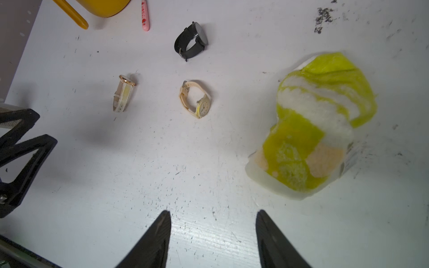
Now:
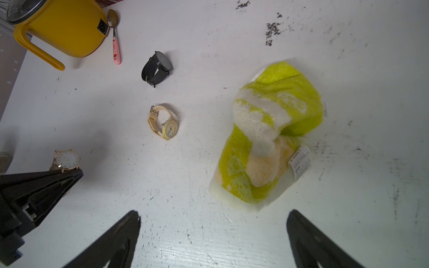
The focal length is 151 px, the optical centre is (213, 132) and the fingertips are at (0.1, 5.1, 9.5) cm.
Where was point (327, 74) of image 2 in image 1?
[378, 73]
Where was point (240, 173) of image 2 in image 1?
[296, 161]
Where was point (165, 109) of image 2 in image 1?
[197, 86]
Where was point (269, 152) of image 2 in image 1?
[345, 145]
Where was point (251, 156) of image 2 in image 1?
[320, 147]
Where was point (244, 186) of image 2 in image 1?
[298, 174]
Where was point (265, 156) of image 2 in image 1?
[340, 149]
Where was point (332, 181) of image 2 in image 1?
[369, 181]
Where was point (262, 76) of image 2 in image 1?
[311, 66]
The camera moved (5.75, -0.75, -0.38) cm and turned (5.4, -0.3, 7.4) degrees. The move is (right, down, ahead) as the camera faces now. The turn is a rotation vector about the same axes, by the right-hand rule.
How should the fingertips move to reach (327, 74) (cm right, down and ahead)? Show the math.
Same point in image 1: (378, 73)
Lens distortion: small
Corrected for the turn = (378, 73) rotated by (-5.4, 0.3, -7.4) degrees = (366, 69)
Shift in x = 366 − 327 = 39 px
Pixels from centre = 366 − 213 = 153 px
Depth = (focal length × move right − pixels from centre × move ahead) / shift = (151 × 5.75 − 153 × (-0.38)) / 39 = (868.25 − (-58.14)) / 39 = 926.39 / 39 = 23.8 cm
Right of the camera ≈ 18.1 cm
Down from the camera ≈ -8.4 cm
From the fingertips = (right, down, depth) − fingertips = (18.1, -8.4, 23.8) − (0.1, 5.1, 9.5) = (18.0, -13.5, 14.3) cm
If I closed now, would that point be between the fingertips? no
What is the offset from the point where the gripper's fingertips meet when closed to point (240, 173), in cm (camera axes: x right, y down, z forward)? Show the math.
Same point in image 1: (296, 161)
Lens distortion: small
Corrected for the turn = (296, 161) rotated by (-5.4, 0.3, -7.4) degrees = (303, 165)
Shift in x = 303 − 240 = 63 px
Pixels from centre = 303 − 213 = 90 px
Depth = (focal length × move right − pixels from centre × move ahead) / shift = (151 × 5.75 − 90 × (-0.38)) / 63 = (868.25 − (-34.2)) / 63 = 902.45 / 63 = 14.3 cm
Right of the camera ≈ 2.6 cm
Down from the camera ≈ 3.6 cm
From the fingertips = (right, down, depth) − fingertips = (2.6, 3.6, 14.3) − (0.1, 5.1, 9.5) = (2.5, -1.5, 4.8) cm
If I closed now, would that point be between the fingertips? no
